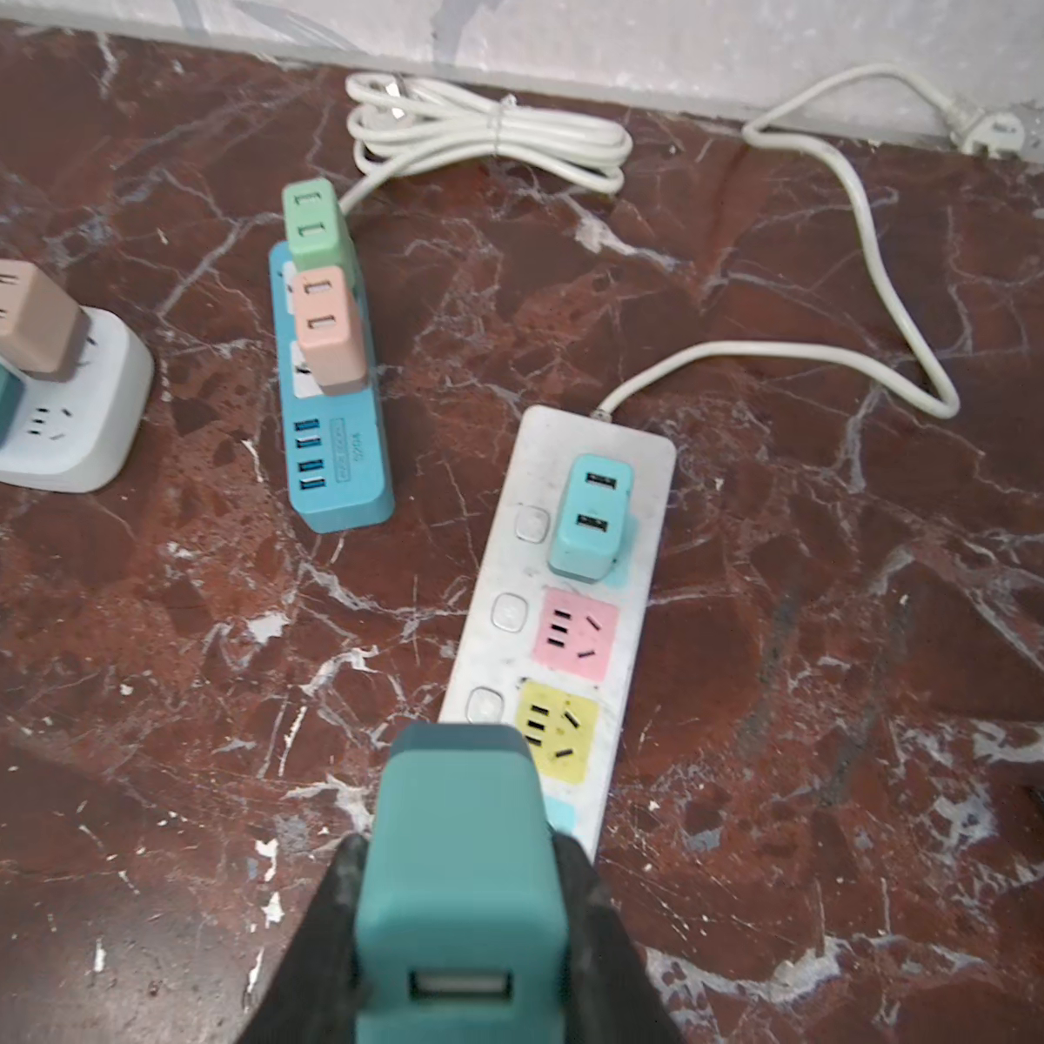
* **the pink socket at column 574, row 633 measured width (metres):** 0.035
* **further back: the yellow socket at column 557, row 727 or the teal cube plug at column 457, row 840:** yellow socket
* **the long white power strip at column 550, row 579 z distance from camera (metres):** 0.279
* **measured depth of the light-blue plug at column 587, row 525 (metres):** 0.244
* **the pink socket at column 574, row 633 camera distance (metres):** 0.272
